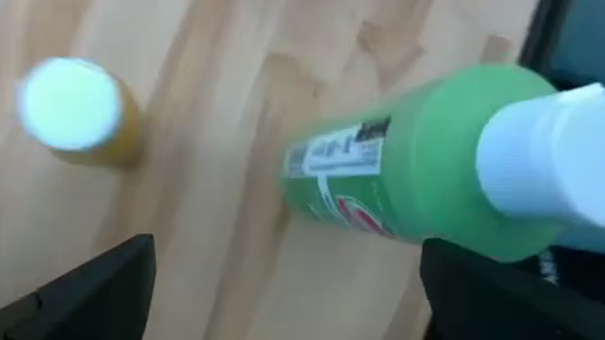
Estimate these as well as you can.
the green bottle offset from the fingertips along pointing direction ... 2.3 cm.
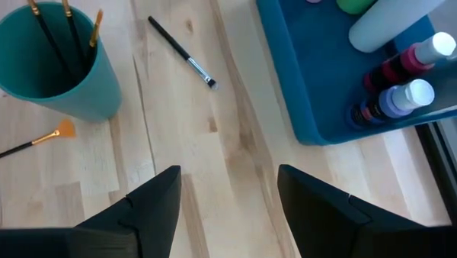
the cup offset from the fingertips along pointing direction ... 13.9 cm.
